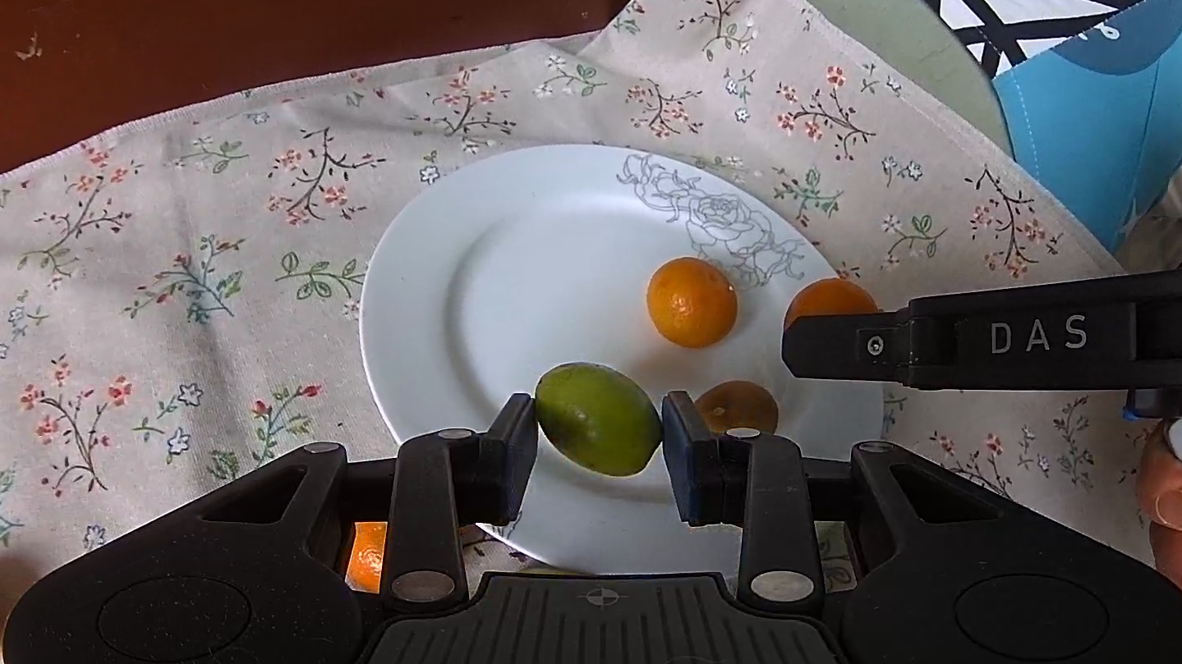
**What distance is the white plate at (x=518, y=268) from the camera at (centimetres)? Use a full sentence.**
Measured from the camera, the white plate at (x=518, y=268) is 24.4 cm away.

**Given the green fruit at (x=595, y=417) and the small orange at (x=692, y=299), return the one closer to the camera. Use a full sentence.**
For the green fruit at (x=595, y=417) versus the small orange at (x=692, y=299), closer to the camera is the green fruit.

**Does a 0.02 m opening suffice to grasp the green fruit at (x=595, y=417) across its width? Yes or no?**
no

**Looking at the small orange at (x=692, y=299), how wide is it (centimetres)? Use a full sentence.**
From the image, the width of the small orange at (x=692, y=299) is estimated at 3.3 cm.

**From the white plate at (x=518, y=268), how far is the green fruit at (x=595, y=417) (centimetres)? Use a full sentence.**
The Euclidean distance from the white plate at (x=518, y=268) to the green fruit at (x=595, y=417) measures 11.6 cm.

